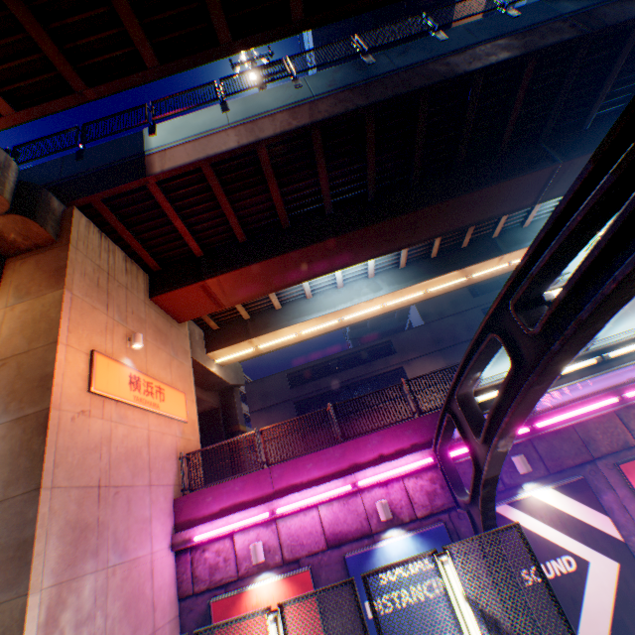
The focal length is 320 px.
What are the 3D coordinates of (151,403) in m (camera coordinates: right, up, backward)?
(-5.00, -2.58, -9.55)

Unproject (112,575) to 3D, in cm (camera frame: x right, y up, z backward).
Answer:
(-418, -528, -648)

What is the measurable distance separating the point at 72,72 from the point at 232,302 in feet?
26.7

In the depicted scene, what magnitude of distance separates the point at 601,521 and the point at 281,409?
25720 millimetres

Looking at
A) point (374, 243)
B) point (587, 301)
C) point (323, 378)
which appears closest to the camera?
point (587, 301)

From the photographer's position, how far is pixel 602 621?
6.78 m

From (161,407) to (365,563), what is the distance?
23.7ft

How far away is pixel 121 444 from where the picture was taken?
793 cm

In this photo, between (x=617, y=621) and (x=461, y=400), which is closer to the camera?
(x=461, y=400)

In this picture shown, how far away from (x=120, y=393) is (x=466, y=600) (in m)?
8.48

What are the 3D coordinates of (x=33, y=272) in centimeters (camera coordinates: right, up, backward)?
(-736, 117, -822)

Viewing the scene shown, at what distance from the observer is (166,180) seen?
33.0 ft

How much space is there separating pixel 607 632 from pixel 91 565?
420 inches

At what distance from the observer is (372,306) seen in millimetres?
17328

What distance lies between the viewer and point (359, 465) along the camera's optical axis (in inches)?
352

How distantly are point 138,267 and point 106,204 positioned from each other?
7.81 feet

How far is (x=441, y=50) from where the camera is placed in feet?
33.5

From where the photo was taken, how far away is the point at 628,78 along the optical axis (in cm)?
1163

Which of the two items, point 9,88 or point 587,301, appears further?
point 9,88

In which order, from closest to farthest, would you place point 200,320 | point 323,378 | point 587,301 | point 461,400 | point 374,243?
1. point 587,301
2. point 461,400
3. point 374,243
4. point 200,320
5. point 323,378

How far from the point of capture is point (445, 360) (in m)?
30.6

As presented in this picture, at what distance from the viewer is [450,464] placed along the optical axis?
764 cm

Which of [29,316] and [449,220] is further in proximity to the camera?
[449,220]
